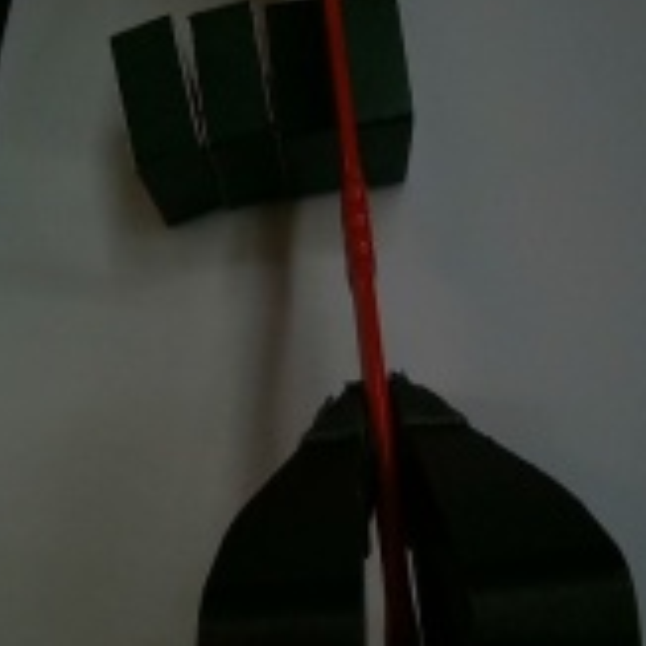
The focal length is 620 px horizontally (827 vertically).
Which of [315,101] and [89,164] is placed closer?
[315,101]

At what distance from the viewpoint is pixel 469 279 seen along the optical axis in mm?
212

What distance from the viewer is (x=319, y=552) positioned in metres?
0.078

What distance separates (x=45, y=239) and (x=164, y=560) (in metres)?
0.093

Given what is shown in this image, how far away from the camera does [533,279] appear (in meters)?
0.212

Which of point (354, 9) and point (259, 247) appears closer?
point (354, 9)

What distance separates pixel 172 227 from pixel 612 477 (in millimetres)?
160

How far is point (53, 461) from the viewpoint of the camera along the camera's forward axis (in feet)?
0.655

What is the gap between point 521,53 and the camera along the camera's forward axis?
234mm

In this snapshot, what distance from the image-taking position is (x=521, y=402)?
0.660 feet

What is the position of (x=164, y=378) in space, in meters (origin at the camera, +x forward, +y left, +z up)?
(0.206, 0.052, -0.014)

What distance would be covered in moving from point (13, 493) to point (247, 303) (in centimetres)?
8.5

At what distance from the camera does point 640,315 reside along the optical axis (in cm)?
20.8

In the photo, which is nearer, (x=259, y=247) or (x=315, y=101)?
(x=315, y=101)

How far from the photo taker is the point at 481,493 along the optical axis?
0.278ft

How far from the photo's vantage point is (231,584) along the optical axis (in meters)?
0.074

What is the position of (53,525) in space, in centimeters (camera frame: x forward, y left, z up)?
(19.5, 8.3, -4.7)

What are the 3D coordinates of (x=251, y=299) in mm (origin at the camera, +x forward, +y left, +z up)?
(212, 24, 6)

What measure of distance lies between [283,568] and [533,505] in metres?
0.033

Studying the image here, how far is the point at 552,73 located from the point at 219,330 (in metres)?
0.143

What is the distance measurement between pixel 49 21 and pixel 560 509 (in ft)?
0.770
